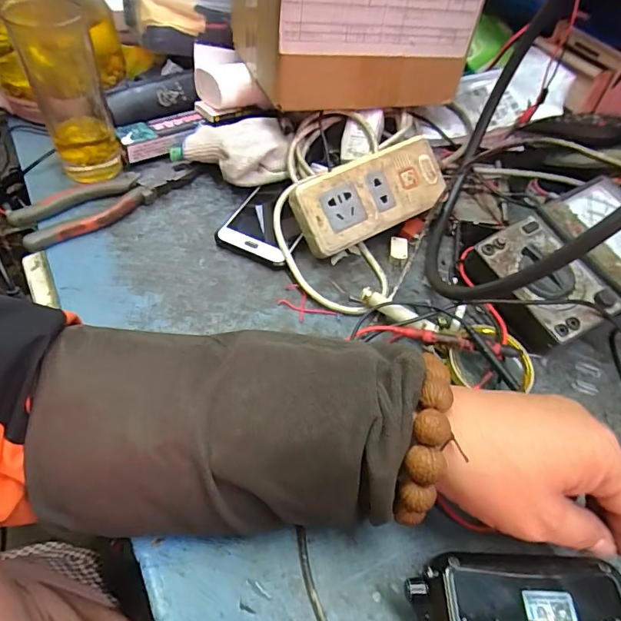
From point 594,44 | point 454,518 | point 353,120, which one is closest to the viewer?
point 454,518

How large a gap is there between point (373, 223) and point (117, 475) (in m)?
0.298

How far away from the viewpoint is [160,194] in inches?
18.66

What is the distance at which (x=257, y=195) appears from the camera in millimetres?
489

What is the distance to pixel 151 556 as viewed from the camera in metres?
0.268

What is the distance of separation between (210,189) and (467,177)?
27.7 centimetres

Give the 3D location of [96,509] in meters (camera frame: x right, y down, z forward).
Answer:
(-0.112, 0.104, 0.237)

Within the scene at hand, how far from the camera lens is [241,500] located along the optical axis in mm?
239

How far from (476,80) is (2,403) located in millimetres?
587

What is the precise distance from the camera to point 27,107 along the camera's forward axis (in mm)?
511

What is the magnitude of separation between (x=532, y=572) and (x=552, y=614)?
20mm

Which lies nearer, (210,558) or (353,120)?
(210,558)

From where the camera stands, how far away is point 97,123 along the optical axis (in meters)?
0.474

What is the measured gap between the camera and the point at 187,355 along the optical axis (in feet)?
0.834

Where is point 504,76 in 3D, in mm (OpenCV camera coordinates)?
(186, -224, 434)

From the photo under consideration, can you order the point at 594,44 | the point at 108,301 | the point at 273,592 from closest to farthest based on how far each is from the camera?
1. the point at 273,592
2. the point at 108,301
3. the point at 594,44

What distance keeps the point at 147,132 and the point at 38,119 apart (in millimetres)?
140

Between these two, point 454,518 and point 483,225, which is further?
point 483,225

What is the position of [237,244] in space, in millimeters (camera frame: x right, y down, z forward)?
(-69, -63, 433)

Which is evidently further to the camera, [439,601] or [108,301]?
[108,301]

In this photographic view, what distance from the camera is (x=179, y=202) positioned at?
1.557ft

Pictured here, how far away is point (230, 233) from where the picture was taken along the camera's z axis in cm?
43.5

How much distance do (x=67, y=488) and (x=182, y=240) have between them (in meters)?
0.263
